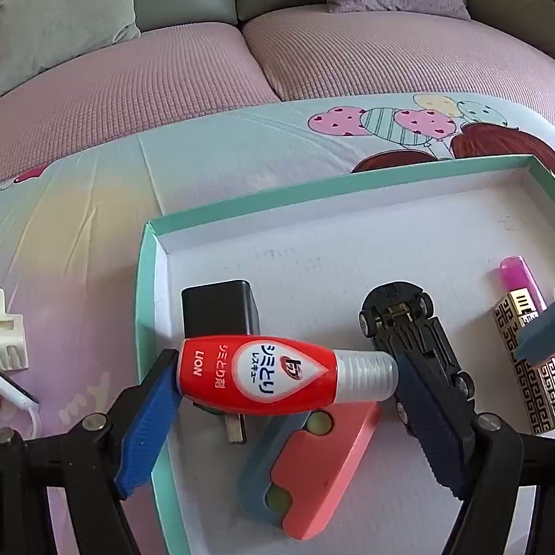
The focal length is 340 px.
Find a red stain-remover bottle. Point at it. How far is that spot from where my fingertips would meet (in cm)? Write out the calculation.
Where the fingertips would meet: at (287, 354), depth ≈ 13.1 cm
Red stain-remover bottle: at (257, 375), depth ≈ 10.1 cm
Forward = object depth - fingertip depth = 10.1 - 13.1 = -3.0 cm
Right of the fingertips ≈ -0.9 cm
Down from the fingertips ≈ -0.1 cm
Total distance = √(forward² + right² + down²) = √((-3.0)² + (-0.9)² + (-0.1)²) = 3.1 cm
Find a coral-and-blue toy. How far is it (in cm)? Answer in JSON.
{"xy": [318, 466], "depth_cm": 11.6}
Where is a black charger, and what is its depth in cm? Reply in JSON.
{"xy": [220, 309], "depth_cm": 13.6}
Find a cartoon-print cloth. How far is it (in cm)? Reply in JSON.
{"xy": [70, 218], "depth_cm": 23.1}
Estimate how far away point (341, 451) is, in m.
0.119
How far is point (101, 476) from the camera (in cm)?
5.4
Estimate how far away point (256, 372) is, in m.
0.101
